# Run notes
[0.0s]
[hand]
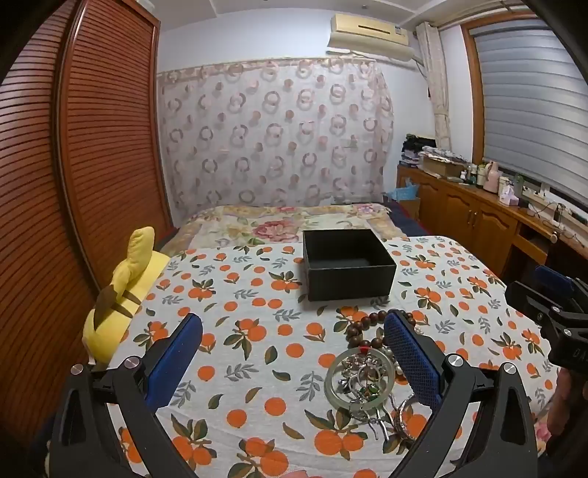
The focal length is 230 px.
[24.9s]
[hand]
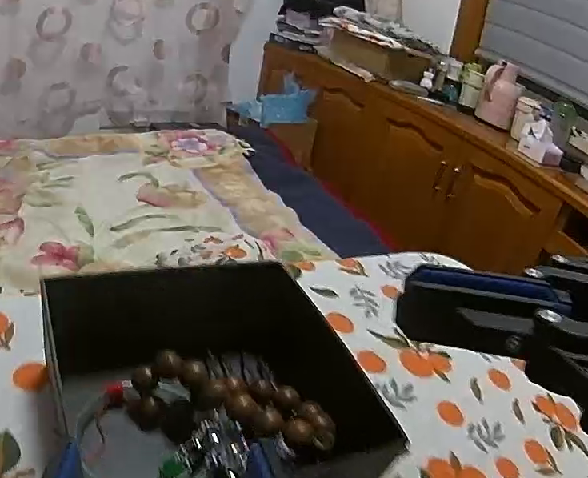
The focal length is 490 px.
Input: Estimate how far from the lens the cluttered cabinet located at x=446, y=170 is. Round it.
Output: Roughly 155 centimetres.
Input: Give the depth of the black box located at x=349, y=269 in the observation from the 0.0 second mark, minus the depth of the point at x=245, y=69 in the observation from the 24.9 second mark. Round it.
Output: -195 centimetres.
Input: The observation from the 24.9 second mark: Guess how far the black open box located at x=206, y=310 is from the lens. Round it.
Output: Roughly 26 centimetres.
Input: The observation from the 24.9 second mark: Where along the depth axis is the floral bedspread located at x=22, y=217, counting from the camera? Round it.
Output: Roughly 86 centimetres.
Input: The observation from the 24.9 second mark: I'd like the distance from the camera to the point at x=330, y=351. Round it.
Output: Roughly 23 centimetres.
